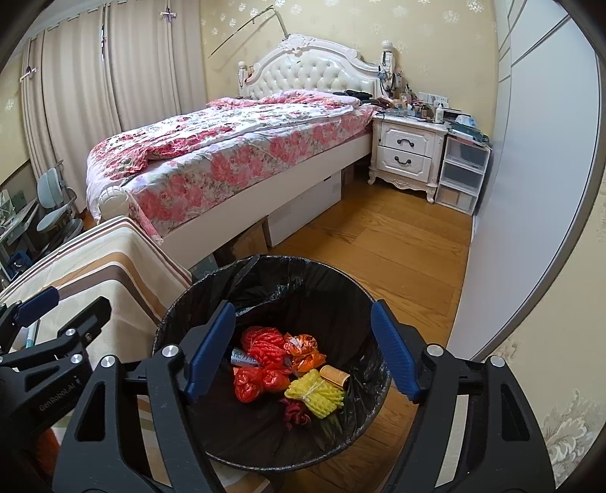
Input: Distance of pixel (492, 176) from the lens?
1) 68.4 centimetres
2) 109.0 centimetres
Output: 2)
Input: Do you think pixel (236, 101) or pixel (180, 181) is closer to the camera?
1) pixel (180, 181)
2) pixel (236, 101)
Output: 1)
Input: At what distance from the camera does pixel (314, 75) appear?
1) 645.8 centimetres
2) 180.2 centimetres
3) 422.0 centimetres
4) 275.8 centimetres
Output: 2)
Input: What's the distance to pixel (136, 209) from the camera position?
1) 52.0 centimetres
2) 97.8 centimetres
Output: 1)
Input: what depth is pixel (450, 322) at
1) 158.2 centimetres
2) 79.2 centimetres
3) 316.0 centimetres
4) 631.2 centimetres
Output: 2)
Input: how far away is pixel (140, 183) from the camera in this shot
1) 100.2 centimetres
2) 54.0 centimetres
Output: 2)
